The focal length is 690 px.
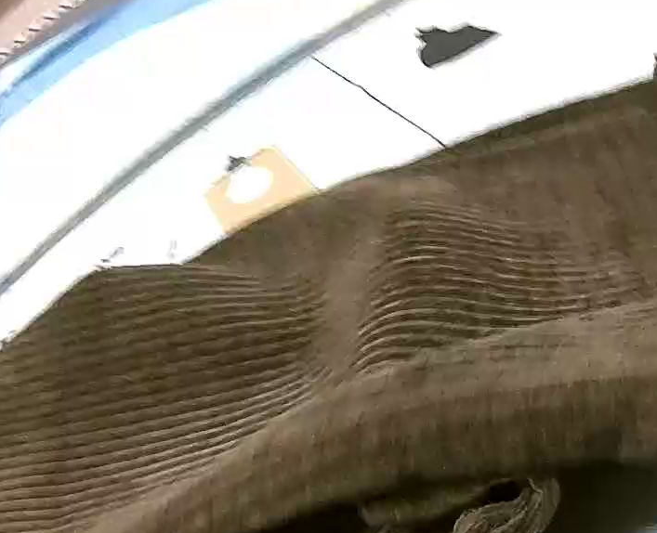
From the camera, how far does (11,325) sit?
1.704ft

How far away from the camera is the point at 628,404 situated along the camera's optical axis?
0.459ft

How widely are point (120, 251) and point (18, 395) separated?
0.298 metres

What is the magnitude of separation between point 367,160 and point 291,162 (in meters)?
0.063

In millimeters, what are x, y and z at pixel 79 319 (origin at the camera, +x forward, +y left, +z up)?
(221, 83, -14)

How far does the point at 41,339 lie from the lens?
0.729 ft

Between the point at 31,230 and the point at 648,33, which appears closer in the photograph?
the point at 648,33

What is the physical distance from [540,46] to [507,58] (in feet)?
0.082

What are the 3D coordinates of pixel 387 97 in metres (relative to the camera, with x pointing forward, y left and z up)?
(0.489, -0.038, 0.122)

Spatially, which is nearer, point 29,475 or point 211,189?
point 29,475

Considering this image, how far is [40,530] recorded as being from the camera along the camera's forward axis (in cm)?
20.1

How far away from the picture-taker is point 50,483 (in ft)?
0.679

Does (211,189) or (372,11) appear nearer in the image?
(211,189)

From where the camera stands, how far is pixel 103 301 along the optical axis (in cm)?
22.2

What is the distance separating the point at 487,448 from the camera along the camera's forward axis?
0.144 meters

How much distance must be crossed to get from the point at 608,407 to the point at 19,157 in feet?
2.390

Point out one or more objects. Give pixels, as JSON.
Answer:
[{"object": "pants", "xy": [381, 364]}]

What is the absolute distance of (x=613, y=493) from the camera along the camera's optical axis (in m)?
0.202
